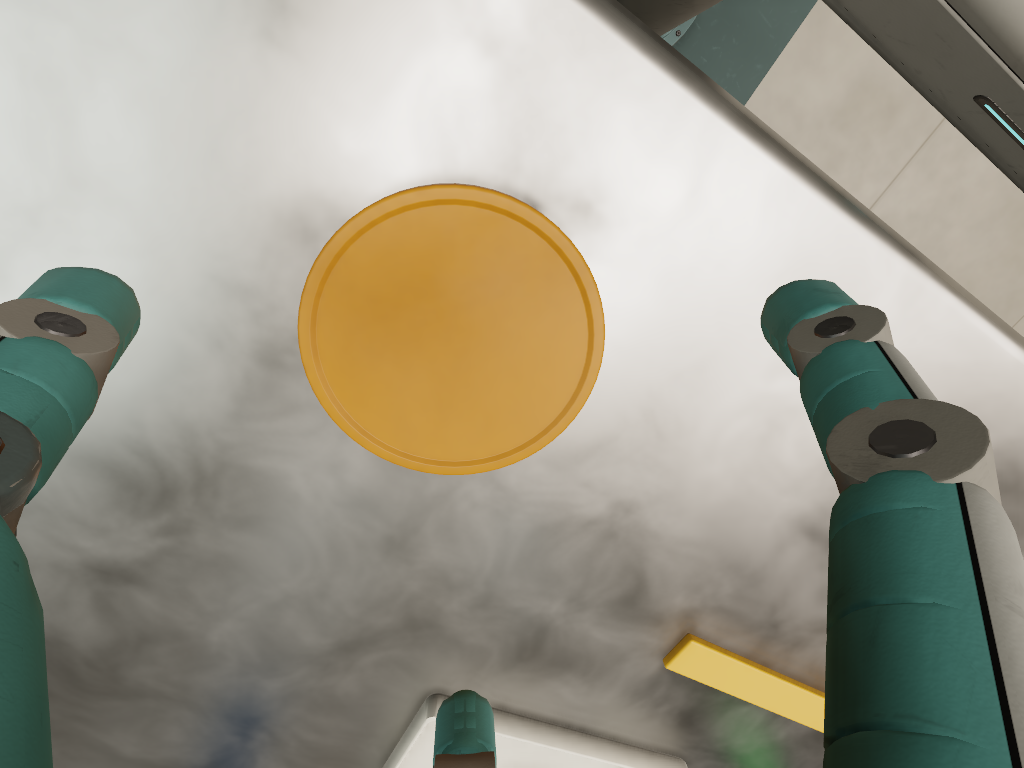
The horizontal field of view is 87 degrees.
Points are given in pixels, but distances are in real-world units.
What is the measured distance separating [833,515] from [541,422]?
0.514 feet

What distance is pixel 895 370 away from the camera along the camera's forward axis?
0.331 feet

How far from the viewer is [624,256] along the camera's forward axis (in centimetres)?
25.9

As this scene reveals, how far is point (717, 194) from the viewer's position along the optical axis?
0.823 feet

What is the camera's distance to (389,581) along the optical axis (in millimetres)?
329

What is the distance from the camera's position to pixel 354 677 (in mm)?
360

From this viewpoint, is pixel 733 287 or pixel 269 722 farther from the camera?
pixel 269 722

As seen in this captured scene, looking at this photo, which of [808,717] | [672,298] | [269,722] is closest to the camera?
[672,298]

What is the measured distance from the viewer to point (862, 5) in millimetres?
221

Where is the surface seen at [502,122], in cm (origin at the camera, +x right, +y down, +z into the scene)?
(-0.4, -11.3, 23.2)

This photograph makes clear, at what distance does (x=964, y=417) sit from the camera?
8.3cm

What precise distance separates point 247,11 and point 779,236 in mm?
250

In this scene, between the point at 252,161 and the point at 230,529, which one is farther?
the point at 230,529

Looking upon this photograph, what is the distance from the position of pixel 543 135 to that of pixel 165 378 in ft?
0.709

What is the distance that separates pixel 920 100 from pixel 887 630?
4.451 feet

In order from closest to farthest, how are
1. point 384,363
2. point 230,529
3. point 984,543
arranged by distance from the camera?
point 984,543, point 384,363, point 230,529

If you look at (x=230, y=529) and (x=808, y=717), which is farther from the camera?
(x=808, y=717)

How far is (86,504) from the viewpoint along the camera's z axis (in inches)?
11.46

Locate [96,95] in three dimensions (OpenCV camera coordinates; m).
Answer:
(-0.167, -0.116, 0.216)

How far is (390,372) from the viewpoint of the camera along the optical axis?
0.223m

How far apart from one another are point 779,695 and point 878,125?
1.117 metres

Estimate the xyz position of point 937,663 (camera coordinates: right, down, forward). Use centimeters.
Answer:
(4.6, 3.0, 5.8)

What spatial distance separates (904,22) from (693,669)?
377 mm
